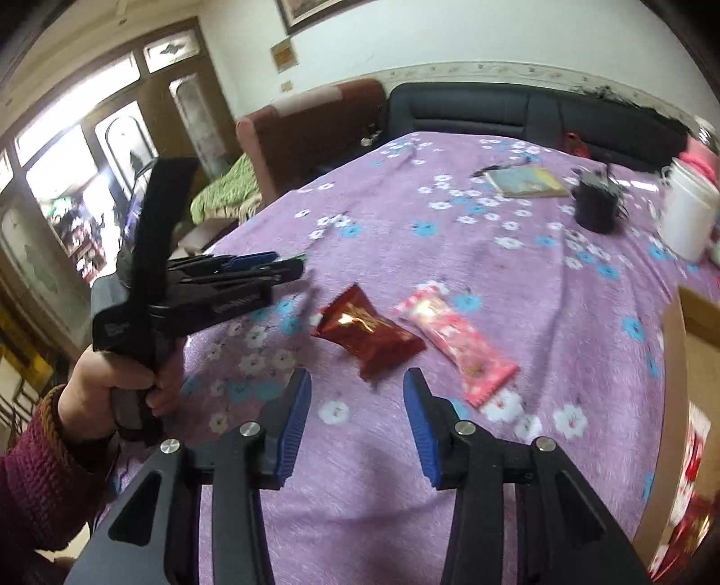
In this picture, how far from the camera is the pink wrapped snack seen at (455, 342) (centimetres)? 16.1 centimetres
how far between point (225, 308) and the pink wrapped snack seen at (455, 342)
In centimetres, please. 14.0 centimetres
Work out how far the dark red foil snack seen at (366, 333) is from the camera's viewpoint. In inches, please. 6.7 inches
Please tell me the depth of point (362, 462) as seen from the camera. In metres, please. 0.140 metres
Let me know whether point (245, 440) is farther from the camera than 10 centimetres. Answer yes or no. no
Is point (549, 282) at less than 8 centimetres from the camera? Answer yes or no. no
